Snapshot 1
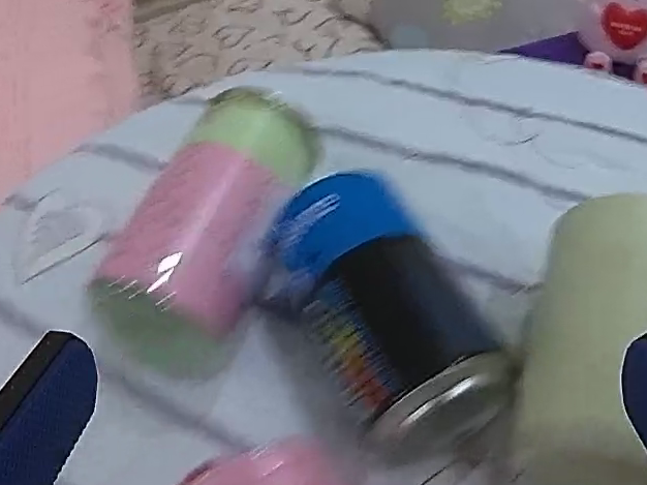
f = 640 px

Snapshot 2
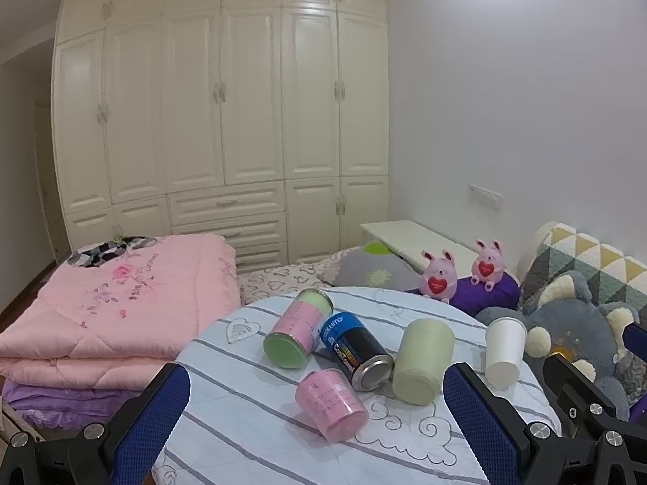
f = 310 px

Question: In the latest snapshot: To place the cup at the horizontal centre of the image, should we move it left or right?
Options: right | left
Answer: left

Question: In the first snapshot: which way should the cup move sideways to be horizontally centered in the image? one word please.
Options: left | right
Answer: left

